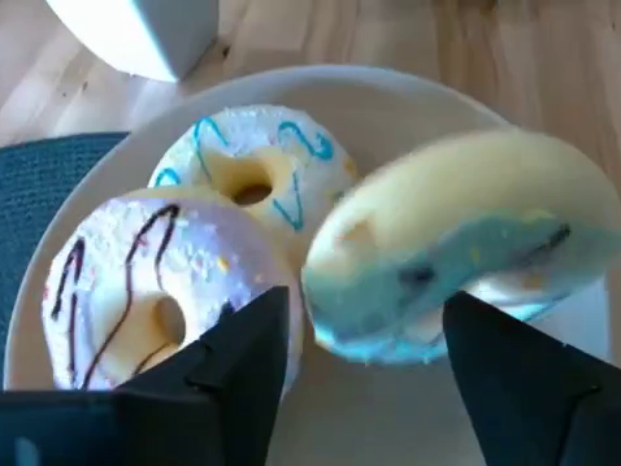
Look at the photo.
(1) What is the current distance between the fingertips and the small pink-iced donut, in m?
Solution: 0.060 m.
